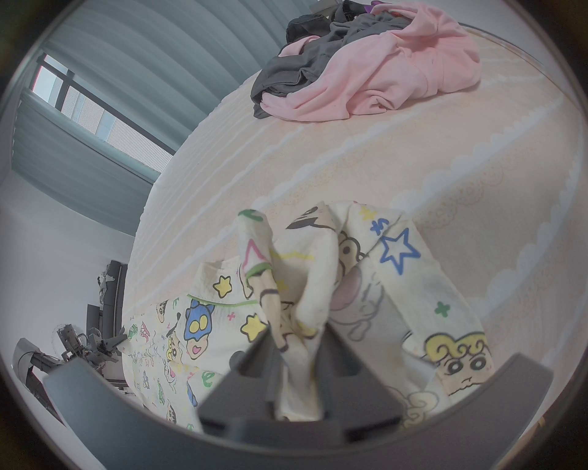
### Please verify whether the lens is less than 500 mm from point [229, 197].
Yes

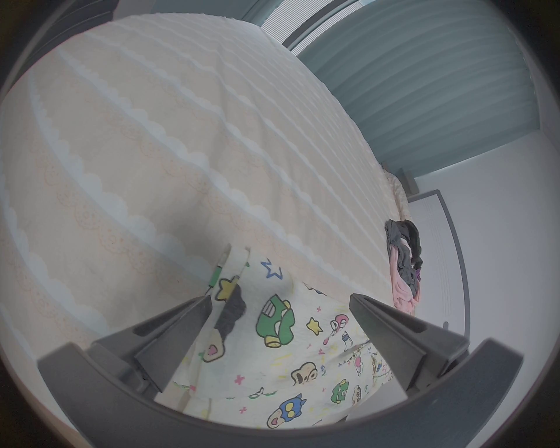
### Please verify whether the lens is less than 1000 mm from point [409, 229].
Yes

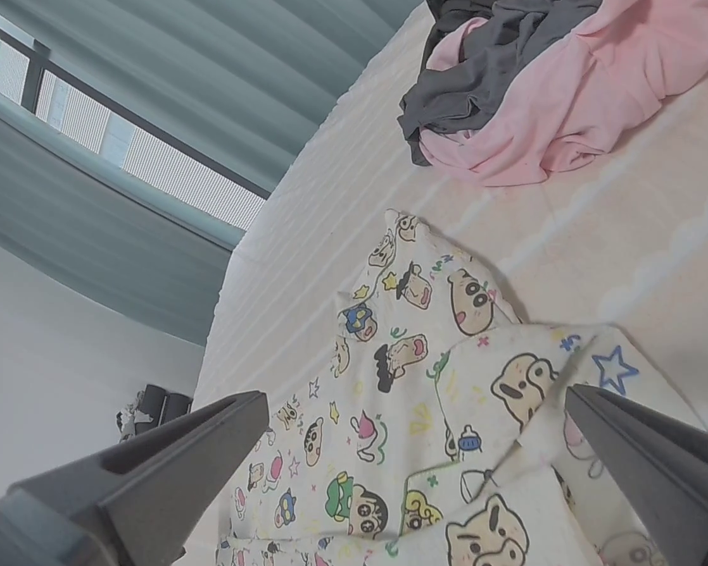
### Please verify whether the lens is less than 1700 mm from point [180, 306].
No

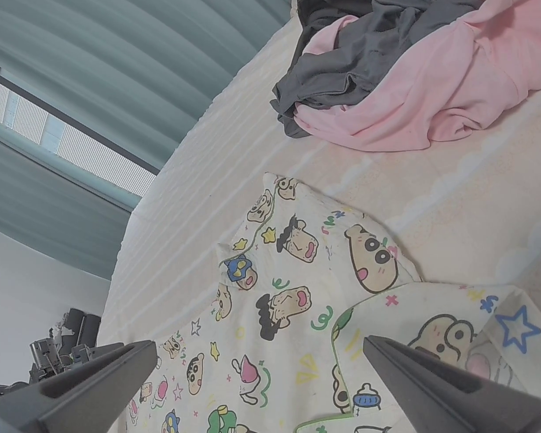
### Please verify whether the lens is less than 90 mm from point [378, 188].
No

